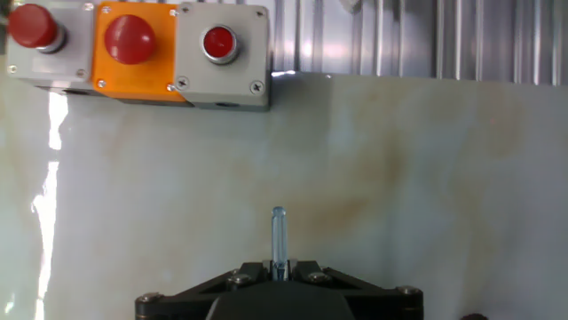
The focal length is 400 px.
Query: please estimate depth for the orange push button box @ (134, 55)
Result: 32.4 cm
